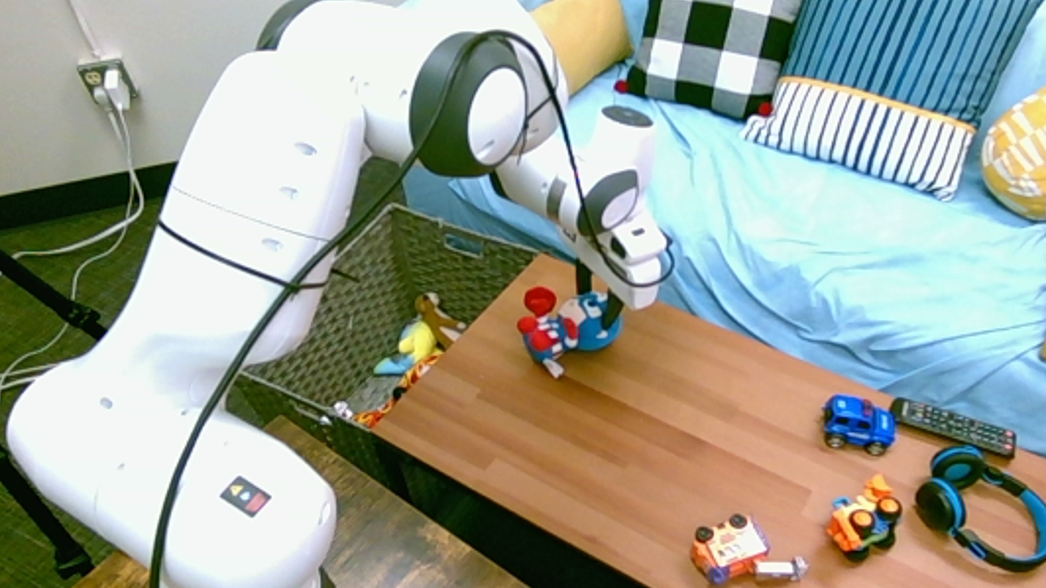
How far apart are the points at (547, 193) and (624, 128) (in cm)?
12.1
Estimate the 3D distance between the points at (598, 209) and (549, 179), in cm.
7.0
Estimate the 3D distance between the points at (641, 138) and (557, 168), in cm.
11.1
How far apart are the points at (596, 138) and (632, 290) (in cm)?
22.2
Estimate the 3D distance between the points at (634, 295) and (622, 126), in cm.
23.7
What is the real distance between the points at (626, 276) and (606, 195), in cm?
17.9
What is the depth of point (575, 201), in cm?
91.6
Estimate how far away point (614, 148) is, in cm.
93.2
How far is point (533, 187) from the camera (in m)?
0.939
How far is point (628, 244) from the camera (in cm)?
102.2
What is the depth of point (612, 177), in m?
0.921
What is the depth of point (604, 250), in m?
1.097
